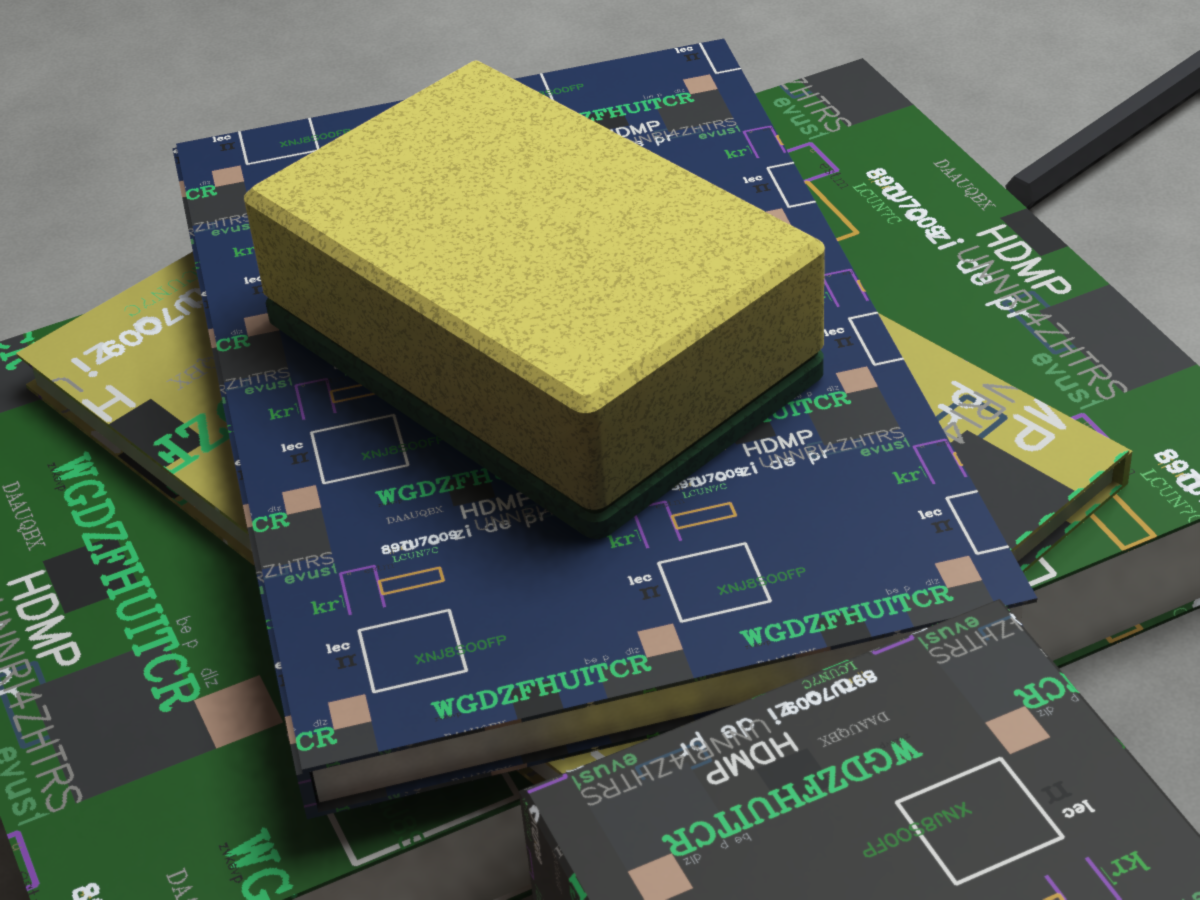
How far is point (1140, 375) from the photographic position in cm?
44.2

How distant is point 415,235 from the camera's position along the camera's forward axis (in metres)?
0.402

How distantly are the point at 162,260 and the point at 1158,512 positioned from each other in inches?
9.60

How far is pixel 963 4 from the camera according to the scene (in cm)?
59.4

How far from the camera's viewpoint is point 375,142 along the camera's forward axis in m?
0.424

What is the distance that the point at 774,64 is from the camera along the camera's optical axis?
57.8 cm

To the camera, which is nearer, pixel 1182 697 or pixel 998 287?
pixel 1182 697

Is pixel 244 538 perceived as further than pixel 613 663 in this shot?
Yes

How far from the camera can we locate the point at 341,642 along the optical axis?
1.225ft

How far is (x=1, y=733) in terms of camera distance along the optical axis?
392mm

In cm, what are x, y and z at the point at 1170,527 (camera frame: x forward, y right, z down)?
(41.1, 10.4, 1.4)

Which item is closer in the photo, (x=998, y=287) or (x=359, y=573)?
(x=359, y=573)

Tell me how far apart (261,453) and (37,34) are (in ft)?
0.817

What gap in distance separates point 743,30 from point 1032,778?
346mm

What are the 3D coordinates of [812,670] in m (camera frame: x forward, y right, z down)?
(0.372, 0.035, 0.036)

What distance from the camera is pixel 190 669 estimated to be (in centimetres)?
40.0

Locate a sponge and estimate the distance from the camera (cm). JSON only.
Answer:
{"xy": [541, 292], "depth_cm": 38.7}

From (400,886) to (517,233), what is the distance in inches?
4.54
